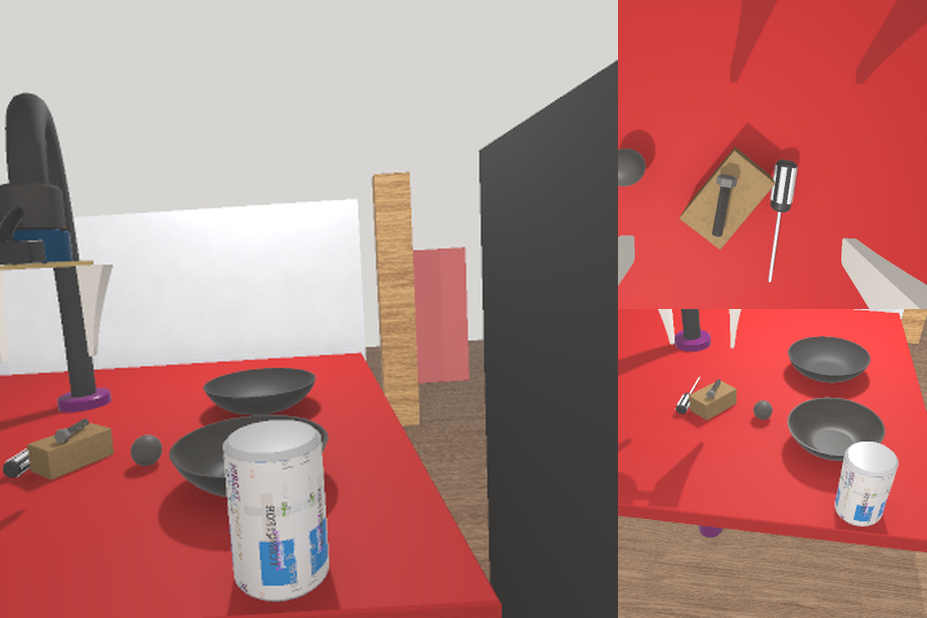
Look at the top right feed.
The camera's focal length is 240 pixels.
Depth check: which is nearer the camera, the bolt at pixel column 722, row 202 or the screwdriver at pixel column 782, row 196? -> bolt
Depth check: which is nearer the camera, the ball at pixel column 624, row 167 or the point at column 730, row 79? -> ball at pixel column 624, row 167
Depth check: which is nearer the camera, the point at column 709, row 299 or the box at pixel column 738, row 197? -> box at pixel column 738, row 197
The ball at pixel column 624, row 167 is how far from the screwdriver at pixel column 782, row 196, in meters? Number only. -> 0.152
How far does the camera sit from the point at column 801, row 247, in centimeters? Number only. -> 27.7
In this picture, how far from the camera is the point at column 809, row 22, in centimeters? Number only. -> 24.7
